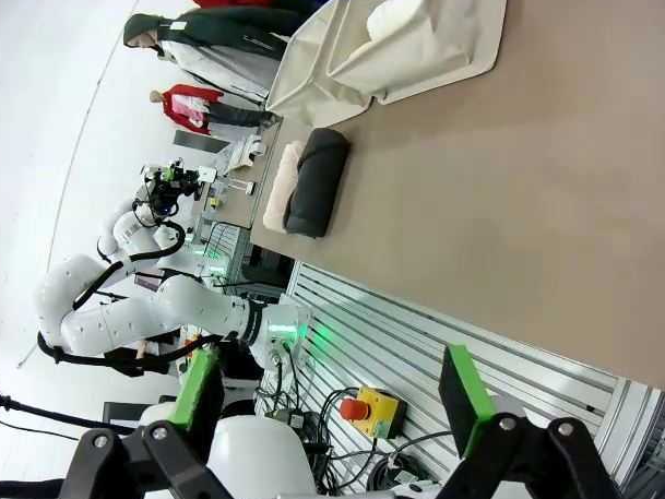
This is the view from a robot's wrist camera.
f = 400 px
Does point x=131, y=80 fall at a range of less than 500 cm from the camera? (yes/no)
Yes
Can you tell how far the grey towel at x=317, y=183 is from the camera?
That's 72.3 cm.
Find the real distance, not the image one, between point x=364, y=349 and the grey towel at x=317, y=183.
Looks like 35.0 cm.
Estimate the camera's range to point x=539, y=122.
That's 37.3 cm.
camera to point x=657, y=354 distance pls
Its depth is about 21.8 cm.
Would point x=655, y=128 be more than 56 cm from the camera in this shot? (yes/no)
No
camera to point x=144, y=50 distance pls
About 371.4 cm.
